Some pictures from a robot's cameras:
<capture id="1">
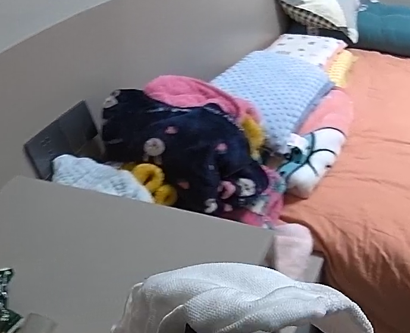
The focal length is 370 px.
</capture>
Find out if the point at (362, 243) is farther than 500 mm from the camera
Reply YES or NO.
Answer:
YES.
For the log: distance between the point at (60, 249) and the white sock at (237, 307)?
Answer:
The straight-line distance between the point at (60, 249) and the white sock at (237, 307) is 382 mm.
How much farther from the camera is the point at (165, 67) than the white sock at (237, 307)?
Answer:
Behind the white sock at (237, 307), at a greater camera distance, sits the point at (165, 67), by 877 mm.
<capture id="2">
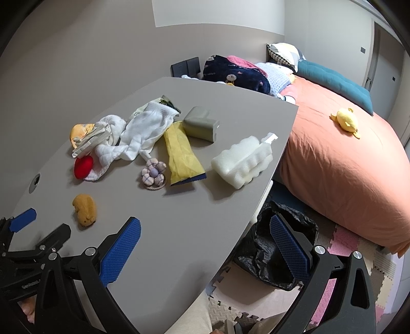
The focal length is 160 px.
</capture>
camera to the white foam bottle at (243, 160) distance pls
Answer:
The estimated depth of the white foam bottle at (243, 160) from the camera is 193 mm.
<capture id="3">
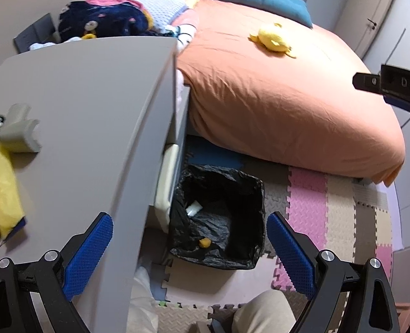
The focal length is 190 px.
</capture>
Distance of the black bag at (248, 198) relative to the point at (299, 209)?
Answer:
Going straight from the point at (299, 209) to the black bag at (248, 198) covers 390 mm.
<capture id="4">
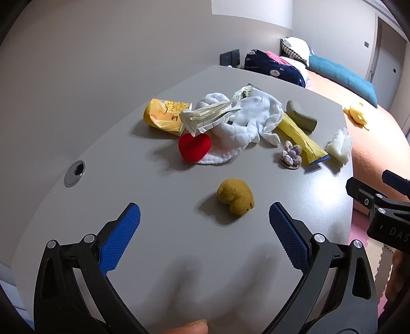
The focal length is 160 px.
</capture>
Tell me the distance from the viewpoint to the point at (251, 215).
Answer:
The point at (251, 215) sits 183 mm from the camera.
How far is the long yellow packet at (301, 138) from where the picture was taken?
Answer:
From the viewpoint of this photo, the long yellow packet at (301, 138) is 227 mm away.
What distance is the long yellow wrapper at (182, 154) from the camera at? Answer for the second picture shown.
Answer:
The camera sees the long yellow wrapper at (182, 154) at a depth of 216 mm.
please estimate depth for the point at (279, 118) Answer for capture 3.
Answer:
The point at (279, 118) has a depth from the camera of 758 mm.
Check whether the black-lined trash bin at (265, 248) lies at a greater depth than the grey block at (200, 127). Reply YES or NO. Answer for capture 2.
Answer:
YES.
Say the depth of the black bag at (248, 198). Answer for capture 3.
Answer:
The black bag at (248, 198) sits 803 mm from the camera.
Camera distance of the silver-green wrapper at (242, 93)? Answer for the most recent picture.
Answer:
The depth of the silver-green wrapper at (242, 93) is 314 mm.
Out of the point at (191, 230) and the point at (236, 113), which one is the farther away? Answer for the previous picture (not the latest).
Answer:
Of the point at (191, 230) and the point at (236, 113), the more remote from the camera is the point at (236, 113).
